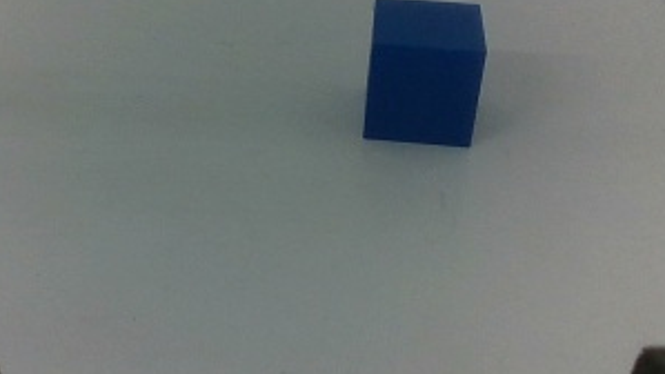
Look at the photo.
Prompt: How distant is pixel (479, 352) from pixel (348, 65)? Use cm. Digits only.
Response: 22.3

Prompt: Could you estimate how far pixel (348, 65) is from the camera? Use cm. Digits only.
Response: 54.7

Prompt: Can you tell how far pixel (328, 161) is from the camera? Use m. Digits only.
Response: 0.466

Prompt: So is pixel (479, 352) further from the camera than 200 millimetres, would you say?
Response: Yes

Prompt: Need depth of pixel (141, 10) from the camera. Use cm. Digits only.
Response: 58.2

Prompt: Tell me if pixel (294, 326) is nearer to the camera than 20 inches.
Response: Yes

